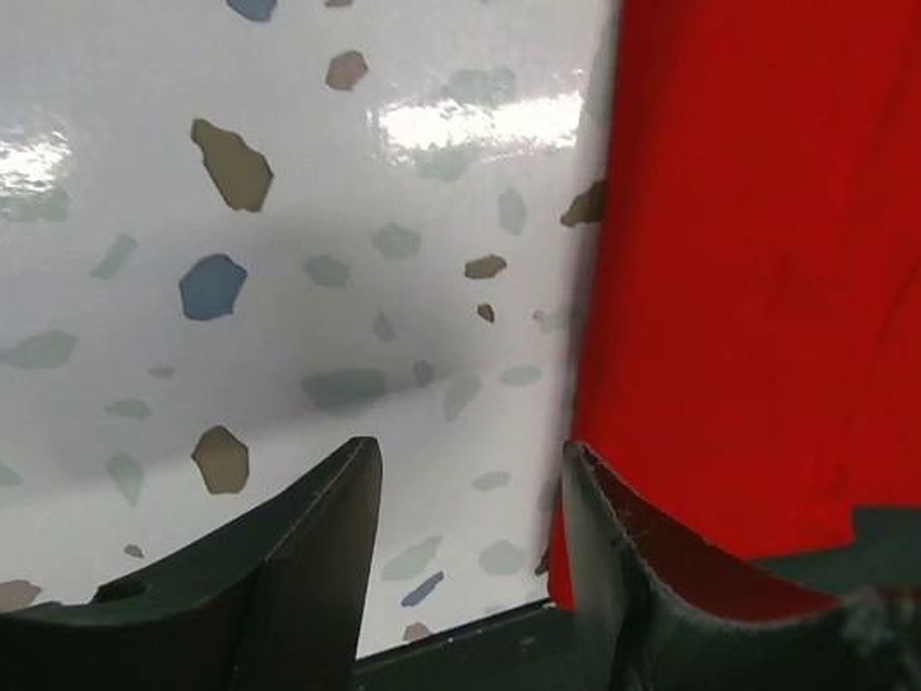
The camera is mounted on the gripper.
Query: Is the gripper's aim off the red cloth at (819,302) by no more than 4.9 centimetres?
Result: No.
